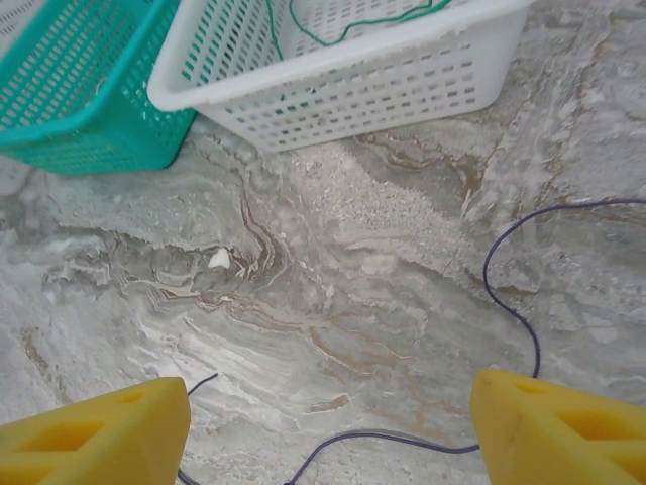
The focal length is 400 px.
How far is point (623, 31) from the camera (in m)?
0.268
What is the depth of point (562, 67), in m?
0.274
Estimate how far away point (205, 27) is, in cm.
32.1
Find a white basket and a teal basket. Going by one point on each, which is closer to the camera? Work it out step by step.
White basket: pixel (438, 65), depth ≈ 22.8 cm
Teal basket: pixel (79, 116), depth ≈ 29.9 cm
Compare the depths: 22.8 < 29.9
Closer: white basket
